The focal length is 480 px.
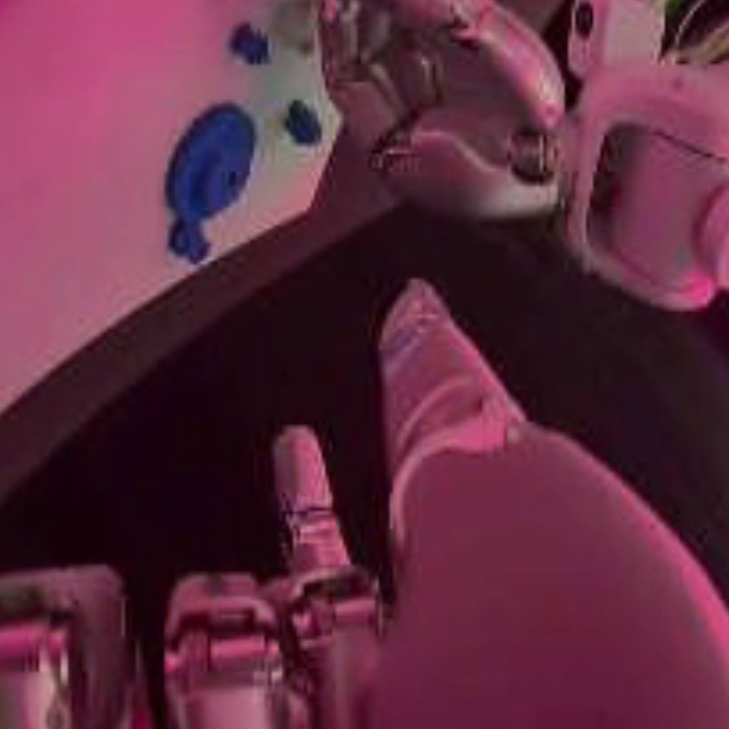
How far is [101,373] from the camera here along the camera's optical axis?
331 mm

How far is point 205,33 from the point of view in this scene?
22.3 cm

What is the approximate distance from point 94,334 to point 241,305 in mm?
218

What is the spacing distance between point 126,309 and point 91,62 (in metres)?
0.149

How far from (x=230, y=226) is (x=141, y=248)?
87 mm

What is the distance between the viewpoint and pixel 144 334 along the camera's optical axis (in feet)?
1.175

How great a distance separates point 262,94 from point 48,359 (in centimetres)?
17.5

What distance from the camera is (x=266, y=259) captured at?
1.540 feet

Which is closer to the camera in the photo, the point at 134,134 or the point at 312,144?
the point at 134,134

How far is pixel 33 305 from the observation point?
22.3 cm

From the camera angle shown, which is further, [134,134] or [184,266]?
[184,266]

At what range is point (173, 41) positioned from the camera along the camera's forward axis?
20.9 centimetres

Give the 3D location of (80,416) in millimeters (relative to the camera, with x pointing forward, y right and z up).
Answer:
(331, -212, -20)

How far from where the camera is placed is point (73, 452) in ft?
1.125

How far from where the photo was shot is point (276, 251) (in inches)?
18.89

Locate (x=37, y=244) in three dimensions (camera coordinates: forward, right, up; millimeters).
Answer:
(205, -154, 53)

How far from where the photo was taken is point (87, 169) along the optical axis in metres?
0.210

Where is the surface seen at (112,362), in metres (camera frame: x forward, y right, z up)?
(0.337, -0.185, 0.009)

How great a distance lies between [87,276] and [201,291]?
0.491 feet

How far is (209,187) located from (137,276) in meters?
0.066
